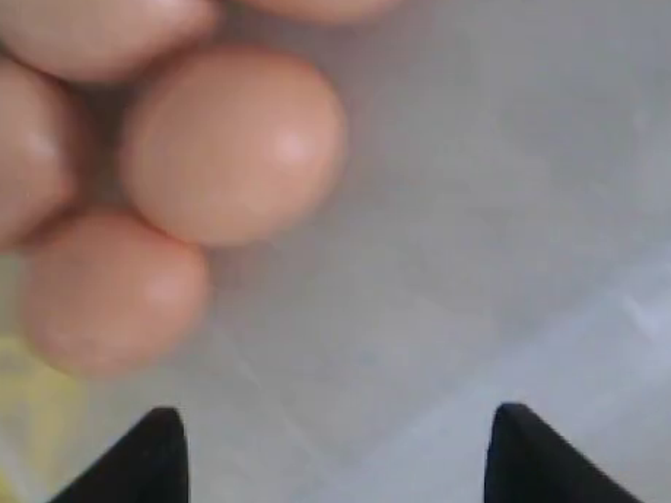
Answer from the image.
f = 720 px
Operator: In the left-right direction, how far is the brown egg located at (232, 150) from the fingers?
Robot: That's 2.3 centimeters left.
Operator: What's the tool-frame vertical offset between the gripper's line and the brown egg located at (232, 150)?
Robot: Roughly 3.8 centimeters up.
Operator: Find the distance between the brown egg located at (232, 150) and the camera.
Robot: That's 16.9 centimeters.
